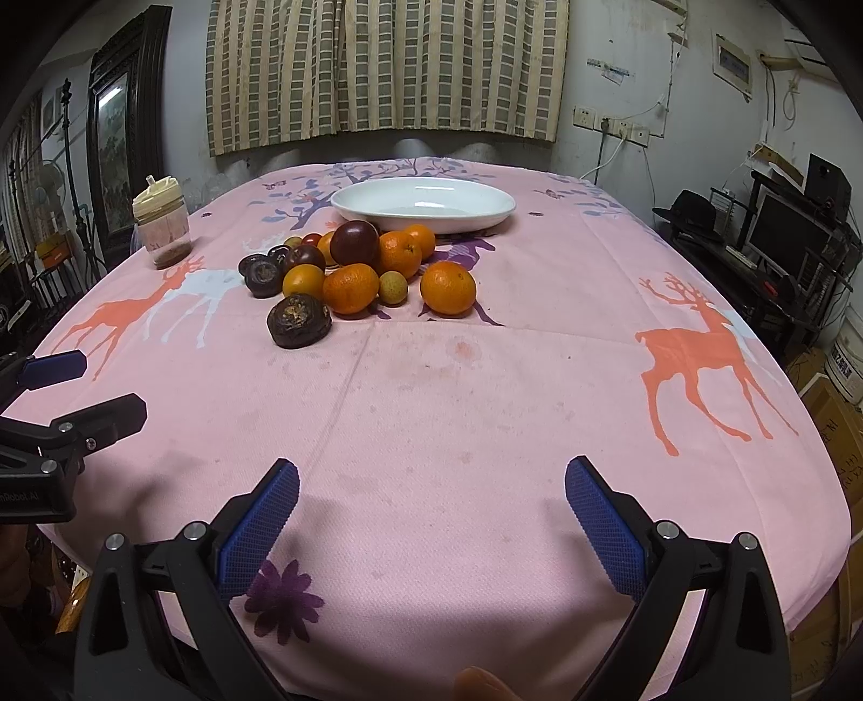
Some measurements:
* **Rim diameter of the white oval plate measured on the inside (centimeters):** 24.1 centimetres
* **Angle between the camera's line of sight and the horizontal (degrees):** 39°
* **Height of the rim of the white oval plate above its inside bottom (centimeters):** 3.0 centimetres
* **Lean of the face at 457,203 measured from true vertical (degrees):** 81°
